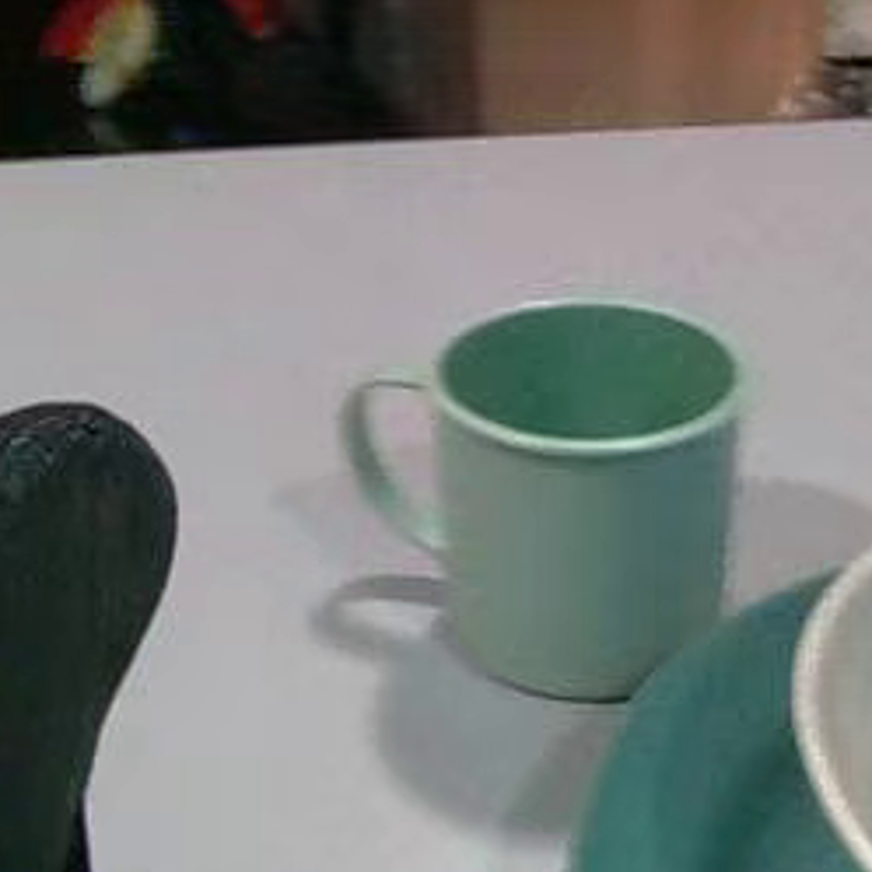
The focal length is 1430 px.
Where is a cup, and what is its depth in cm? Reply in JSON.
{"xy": [600, 572], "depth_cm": 33.3}
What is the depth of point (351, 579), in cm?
40.0
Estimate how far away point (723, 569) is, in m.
0.356
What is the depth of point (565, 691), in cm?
35.2
